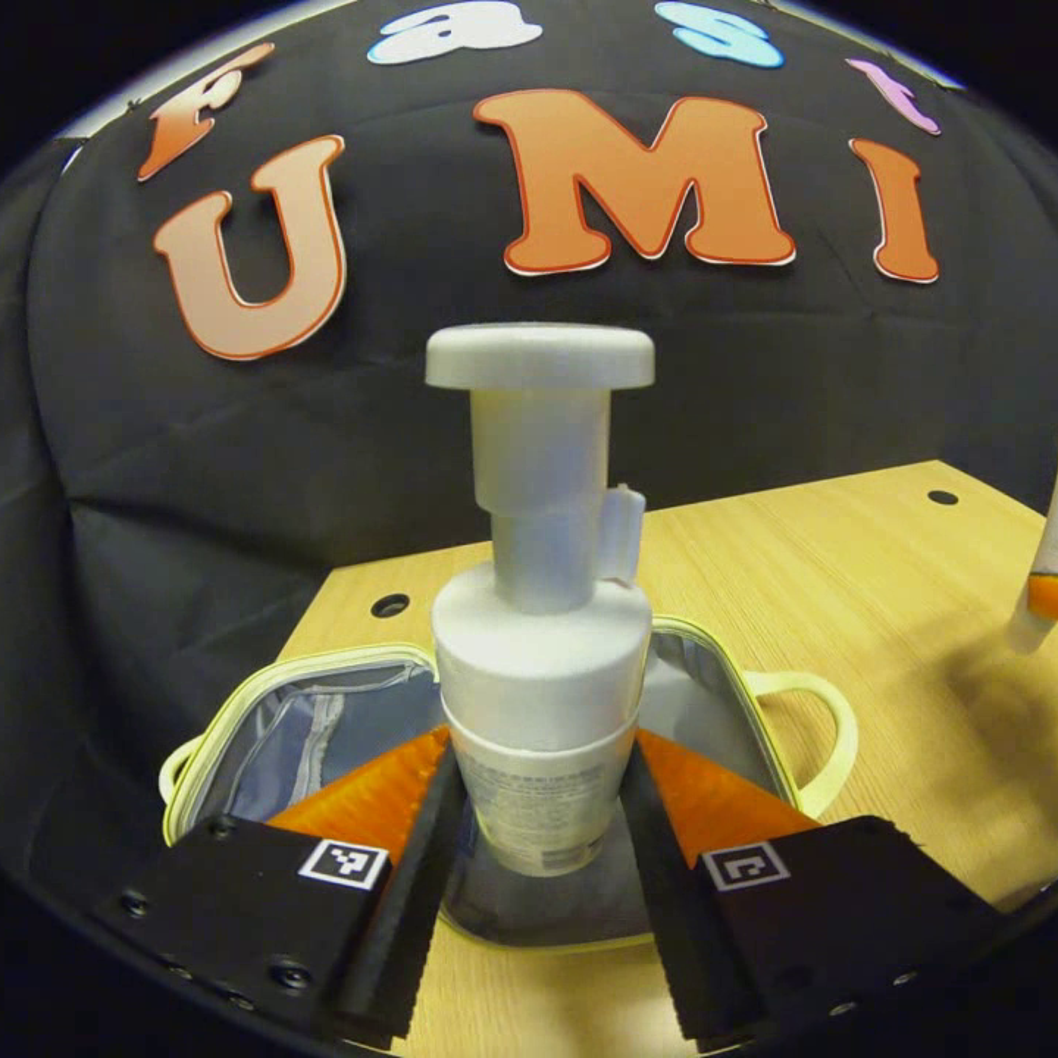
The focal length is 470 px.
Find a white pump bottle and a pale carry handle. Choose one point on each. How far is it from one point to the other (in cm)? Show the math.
White pump bottle: at (541, 614), depth ≈ 9.1 cm
Pale carry handle: at (763, 681), depth ≈ 34.0 cm
Offset across the image ≈ 21.6 cm
Depth offset = 34.0 − 9.1 = 24.9 cm
Total distance = √(offset across the image² + depth offset²) = √(21.6² + 24.9²) = 33.0 cm
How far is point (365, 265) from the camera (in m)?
0.434
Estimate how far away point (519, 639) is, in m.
0.087
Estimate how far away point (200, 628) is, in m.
0.653
